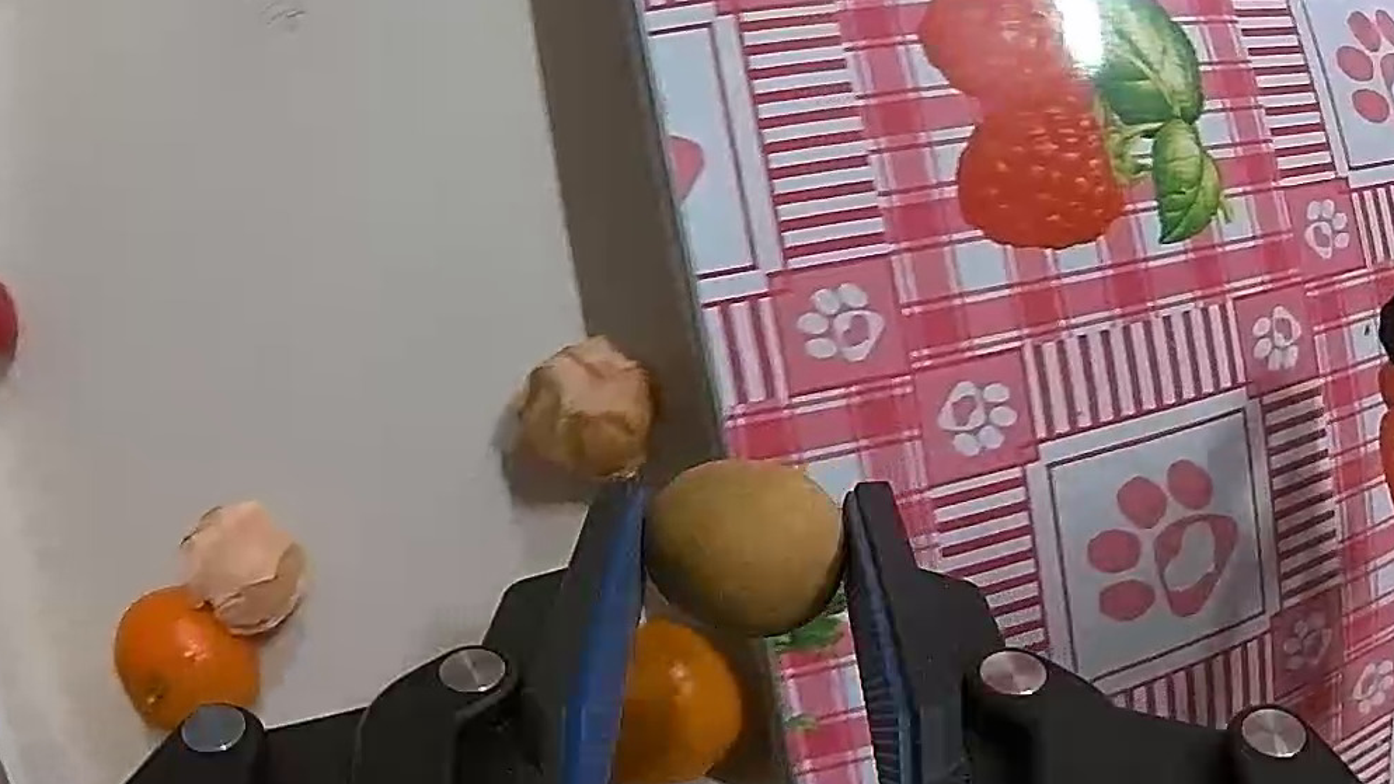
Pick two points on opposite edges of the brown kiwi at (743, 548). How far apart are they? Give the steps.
True span ≈ 2.5 cm
Edge pixels: (743, 459), (743, 643)
Span in the image = 643 − 459 = 184 px
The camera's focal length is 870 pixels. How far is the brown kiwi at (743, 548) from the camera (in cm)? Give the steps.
Depth = focal length × true span / span in the image = 870 × 2.5 / 184 = 11.8 cm
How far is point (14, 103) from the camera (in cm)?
18.4
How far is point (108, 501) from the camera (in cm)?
17.8
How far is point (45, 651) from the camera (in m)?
0.17
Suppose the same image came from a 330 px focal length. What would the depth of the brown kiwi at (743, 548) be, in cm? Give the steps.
Depth = focal length × true span / span in the image = 330 × 2.5 / 184 = 4.5 cm
